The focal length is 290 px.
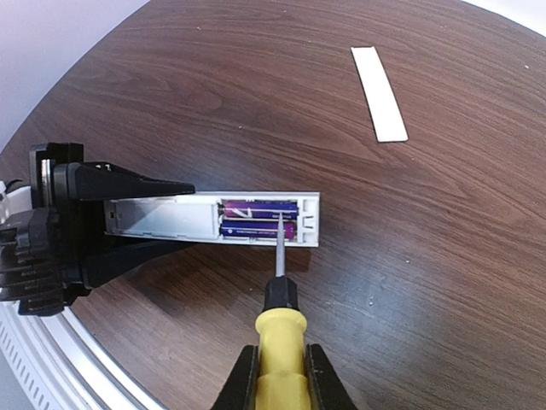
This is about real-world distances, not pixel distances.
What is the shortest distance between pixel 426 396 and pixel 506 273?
0.380 ft

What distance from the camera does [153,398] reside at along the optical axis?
0.592 feet

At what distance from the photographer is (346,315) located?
191 mm

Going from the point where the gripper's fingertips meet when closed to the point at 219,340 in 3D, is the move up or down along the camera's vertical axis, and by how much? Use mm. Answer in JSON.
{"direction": "down", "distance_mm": 47}

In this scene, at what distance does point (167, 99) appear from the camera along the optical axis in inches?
12.81

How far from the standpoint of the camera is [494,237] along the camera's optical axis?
193mm

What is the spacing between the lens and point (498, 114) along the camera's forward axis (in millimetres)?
245

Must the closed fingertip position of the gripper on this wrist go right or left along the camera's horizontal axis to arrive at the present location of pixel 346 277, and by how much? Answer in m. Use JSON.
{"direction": "right", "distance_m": 0.049}

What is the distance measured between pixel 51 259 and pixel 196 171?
198mm

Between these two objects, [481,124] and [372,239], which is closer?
[372,239]

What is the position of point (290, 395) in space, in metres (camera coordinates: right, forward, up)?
(0.003, 0.062, -0.048)

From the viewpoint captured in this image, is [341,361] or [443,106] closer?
[341,361]

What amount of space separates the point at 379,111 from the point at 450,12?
0.30 metres

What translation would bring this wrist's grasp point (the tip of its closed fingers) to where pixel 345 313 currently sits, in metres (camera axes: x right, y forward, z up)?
(0.047, 0.100, -0.024)

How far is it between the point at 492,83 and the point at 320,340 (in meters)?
0.35

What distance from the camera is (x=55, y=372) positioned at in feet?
0.64

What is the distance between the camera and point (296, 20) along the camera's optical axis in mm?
365

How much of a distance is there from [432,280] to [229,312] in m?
0.15

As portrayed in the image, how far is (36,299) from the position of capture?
0.07 meters

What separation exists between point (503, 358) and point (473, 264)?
0.268 feet

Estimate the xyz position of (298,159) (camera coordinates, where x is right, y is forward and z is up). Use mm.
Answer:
(19, 254, 39)

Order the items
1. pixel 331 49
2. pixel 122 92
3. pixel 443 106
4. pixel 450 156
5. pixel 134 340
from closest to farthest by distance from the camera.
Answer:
pixel 134 340, pixel 450 156, pixel 443 106, pixel 331 49, pixel 122 92

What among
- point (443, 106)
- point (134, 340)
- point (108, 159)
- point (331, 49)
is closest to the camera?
point (134, 340)

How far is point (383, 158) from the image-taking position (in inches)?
9.53

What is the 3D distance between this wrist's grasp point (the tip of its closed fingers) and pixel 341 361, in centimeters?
11.0

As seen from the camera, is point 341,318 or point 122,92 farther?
point 122,92

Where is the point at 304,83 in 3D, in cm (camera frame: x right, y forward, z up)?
(3.0, 29.8, 13.1)
